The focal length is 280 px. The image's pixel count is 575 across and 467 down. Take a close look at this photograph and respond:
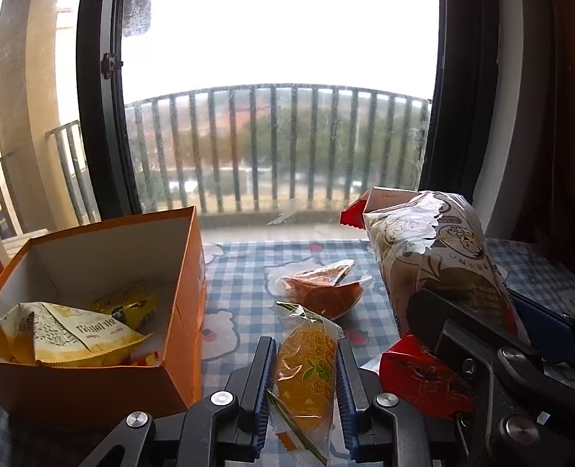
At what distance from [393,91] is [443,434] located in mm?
663

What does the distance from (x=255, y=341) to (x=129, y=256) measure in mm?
211

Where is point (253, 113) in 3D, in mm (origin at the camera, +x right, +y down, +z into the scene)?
(-77, -266, 582)

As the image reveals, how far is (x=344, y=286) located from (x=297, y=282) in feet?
0.234

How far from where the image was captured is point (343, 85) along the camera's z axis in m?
0.554

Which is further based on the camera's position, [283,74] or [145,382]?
[283,74]

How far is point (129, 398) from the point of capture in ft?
0.494

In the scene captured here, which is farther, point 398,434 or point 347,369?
point 347,369

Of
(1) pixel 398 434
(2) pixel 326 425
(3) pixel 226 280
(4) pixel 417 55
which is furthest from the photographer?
(4) pixel 417 55

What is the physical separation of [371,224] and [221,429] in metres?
0.113

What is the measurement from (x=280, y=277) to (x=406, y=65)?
21.61 inches

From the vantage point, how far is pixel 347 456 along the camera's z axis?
18.3 centimetres

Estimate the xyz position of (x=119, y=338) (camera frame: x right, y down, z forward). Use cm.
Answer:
(-17.6, 10.1, 24.0)

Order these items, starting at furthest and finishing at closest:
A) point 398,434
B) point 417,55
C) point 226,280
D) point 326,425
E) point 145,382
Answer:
point 417,55
point 226,280
point 145,382
point 326,425
point 398,434

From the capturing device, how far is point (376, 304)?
13.96 inches

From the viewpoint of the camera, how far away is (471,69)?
46.1 centimetres

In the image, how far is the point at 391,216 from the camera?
130 mm

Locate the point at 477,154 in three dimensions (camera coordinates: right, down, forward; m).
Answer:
(0.435, -0.203, 0.538)

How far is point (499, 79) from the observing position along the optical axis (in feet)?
1.410

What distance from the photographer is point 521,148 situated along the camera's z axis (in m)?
0.442

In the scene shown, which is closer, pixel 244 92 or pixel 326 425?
pixel 326 425

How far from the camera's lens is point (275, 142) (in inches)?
24.33

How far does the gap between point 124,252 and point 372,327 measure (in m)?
0.344
